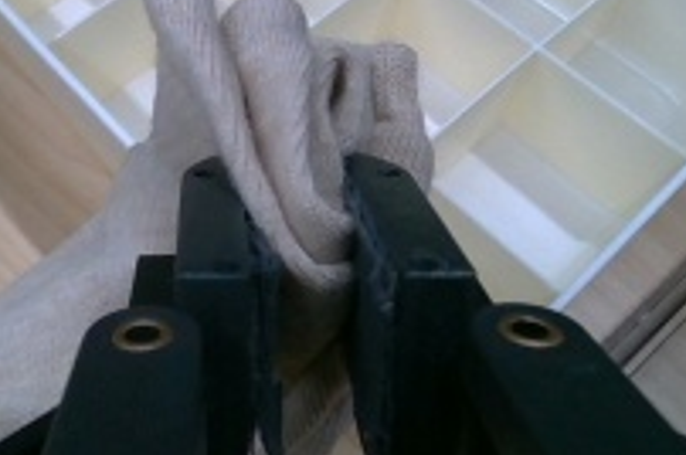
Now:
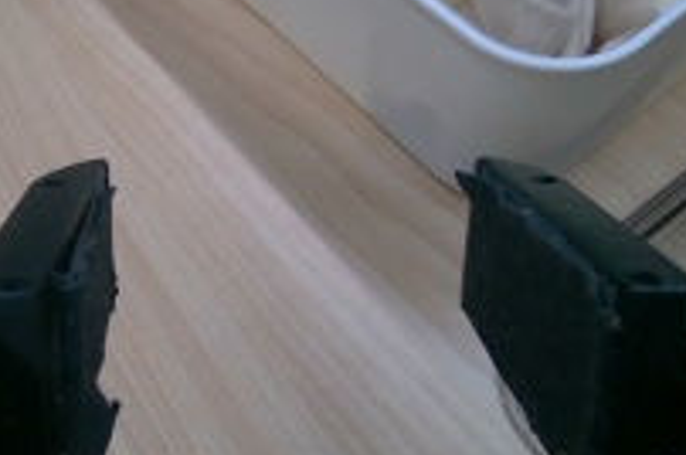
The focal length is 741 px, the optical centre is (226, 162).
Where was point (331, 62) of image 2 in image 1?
hidden
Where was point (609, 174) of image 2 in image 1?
hidden
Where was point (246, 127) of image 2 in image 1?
hidden
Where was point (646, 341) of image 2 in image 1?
on the gripper
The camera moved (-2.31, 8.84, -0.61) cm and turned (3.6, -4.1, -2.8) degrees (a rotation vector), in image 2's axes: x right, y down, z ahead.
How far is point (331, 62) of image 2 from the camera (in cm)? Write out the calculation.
Match in image 1: hidden, so can't triangulate
Depth by eye: about 25.1 cm
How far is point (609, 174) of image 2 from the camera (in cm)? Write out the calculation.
Match in image 1: hidden, so can't triangulate
Depth by eye: about 23.5 cm
